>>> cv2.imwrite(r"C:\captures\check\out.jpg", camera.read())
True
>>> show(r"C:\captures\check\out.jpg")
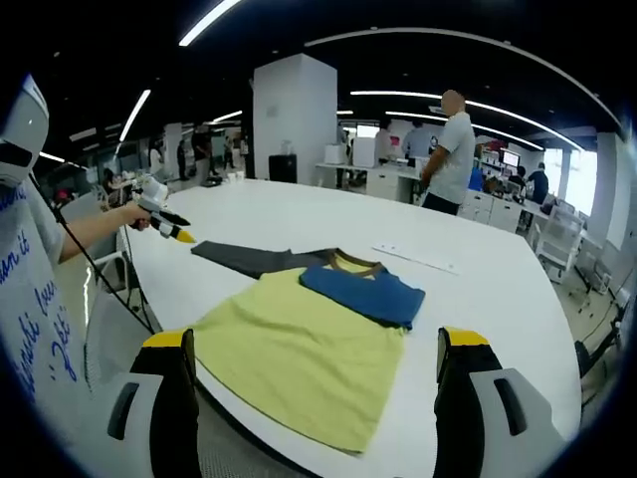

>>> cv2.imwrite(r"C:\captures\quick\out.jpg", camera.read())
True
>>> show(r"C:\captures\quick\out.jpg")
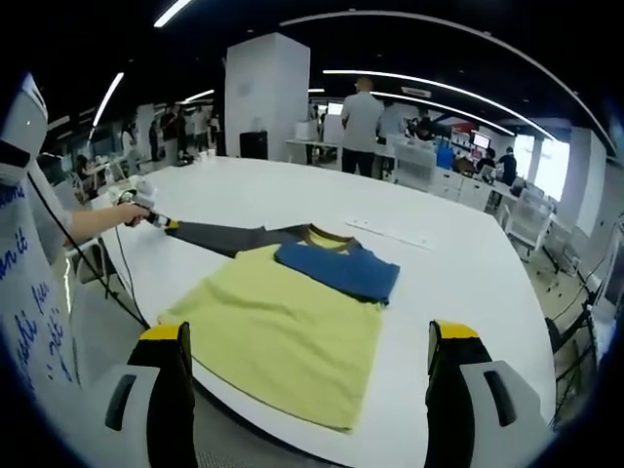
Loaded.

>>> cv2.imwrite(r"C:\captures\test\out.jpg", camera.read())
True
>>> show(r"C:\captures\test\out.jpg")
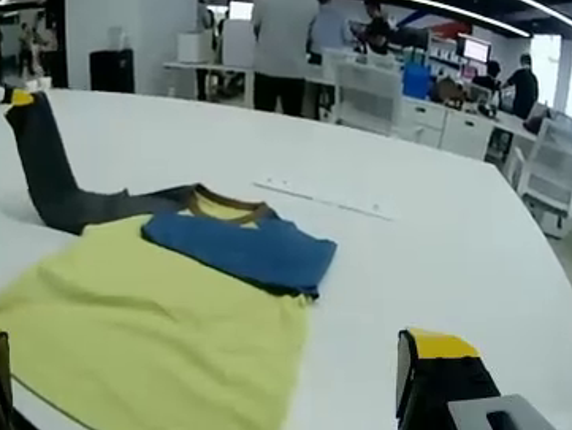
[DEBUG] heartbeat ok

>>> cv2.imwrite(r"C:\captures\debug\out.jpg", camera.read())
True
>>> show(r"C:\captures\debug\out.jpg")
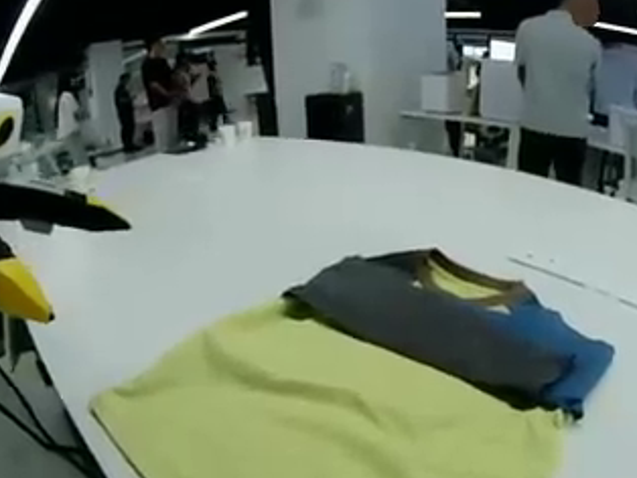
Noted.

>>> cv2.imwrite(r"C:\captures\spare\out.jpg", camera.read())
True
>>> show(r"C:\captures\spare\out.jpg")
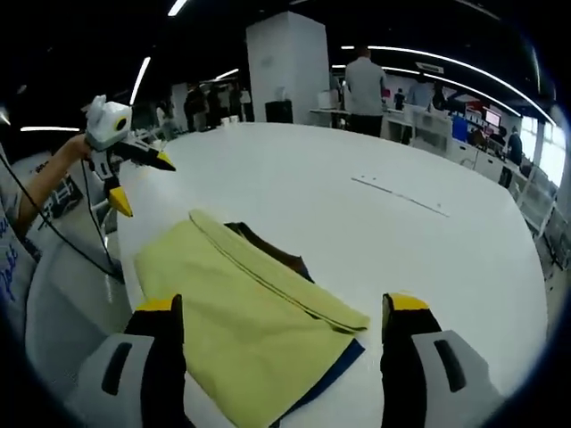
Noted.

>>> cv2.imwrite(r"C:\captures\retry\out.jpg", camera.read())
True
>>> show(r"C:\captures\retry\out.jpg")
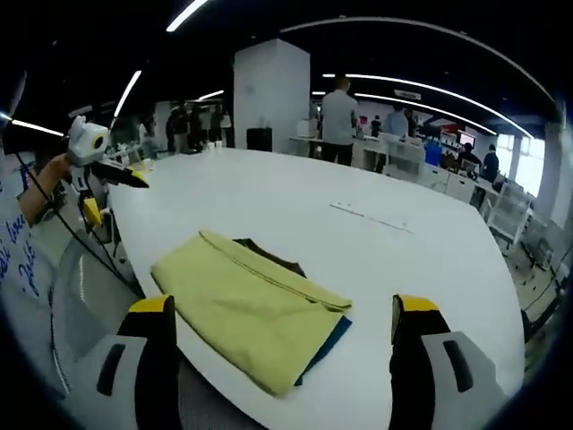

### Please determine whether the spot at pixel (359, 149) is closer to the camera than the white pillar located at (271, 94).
Yes.

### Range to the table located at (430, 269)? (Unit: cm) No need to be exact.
33 cm.

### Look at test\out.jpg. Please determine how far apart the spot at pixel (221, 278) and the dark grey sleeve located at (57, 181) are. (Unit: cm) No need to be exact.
32 cm.

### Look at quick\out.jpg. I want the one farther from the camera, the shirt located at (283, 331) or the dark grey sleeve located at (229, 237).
The dark grey sleeve.

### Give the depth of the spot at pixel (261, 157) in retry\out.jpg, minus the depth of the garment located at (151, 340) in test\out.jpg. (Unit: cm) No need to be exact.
97 cm.

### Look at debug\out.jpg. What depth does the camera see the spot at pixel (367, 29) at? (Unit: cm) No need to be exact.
280 cm.

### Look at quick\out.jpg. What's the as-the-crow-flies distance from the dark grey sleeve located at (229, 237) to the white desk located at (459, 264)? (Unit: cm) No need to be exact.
66 cm.

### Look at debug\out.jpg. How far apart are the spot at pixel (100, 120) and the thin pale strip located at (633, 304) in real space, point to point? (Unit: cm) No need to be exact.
654 cm.

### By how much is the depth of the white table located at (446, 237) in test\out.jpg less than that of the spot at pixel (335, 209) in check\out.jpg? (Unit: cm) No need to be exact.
38 cm.

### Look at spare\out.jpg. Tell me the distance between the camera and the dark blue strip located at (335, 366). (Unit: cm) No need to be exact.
14 cm.

